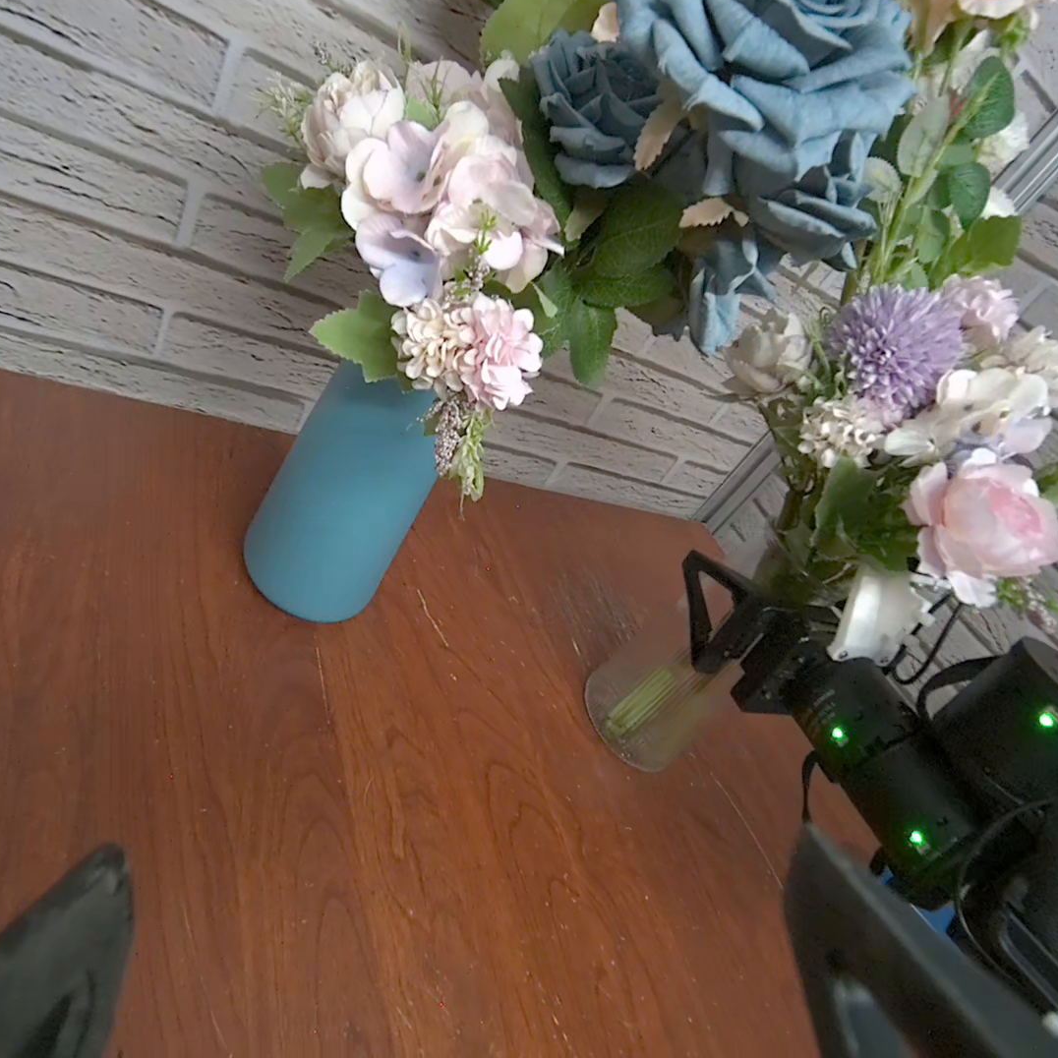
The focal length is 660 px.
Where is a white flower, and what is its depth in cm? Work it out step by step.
Position in the image: (357, 105)
Opposite edges: (307, 158), (389, 73)
Apparent size = √((389 - 307)² + (158 - 73)²) = 118 px
True size ≈ 4.8 cm
Distance = focal length · true size / apparent size = 660 · 4.8 / 118 = 26.8 cm
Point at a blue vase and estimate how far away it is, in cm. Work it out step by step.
Position in the image: (357, 474)
Opposite edges: (284, 461), (409, 529)
Apparent size = √((409 - 284)² + (529 - 461)²) = 142 px
True size ≈ 8.8 cm
Distance = focal length · true size / apparent size = 660 · 8.8 / 142 = 40.9 cm
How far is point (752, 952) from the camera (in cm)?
45.3
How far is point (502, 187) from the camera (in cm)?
24.9
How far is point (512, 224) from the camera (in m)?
0.26
